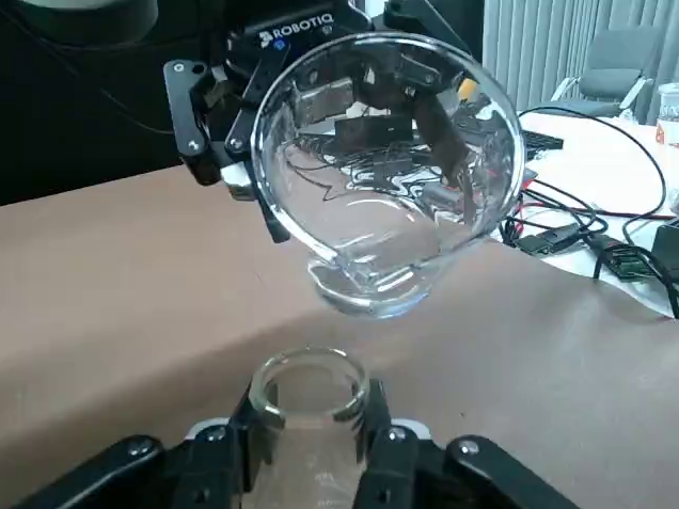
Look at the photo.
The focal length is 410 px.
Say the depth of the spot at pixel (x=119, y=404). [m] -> 0.355 metres
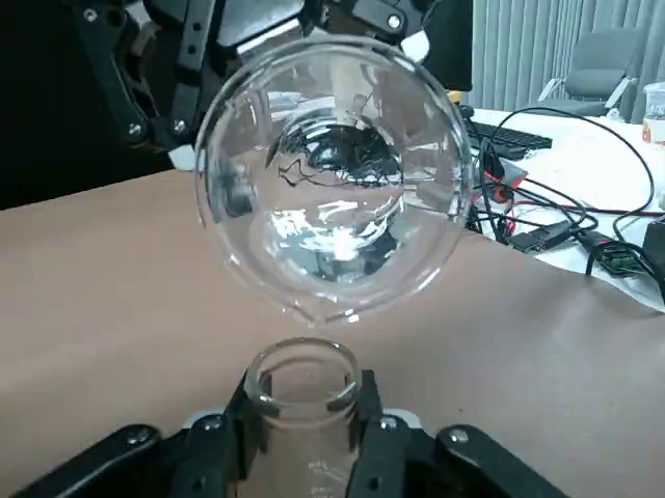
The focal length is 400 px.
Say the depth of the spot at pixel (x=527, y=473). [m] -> 0.088 metres
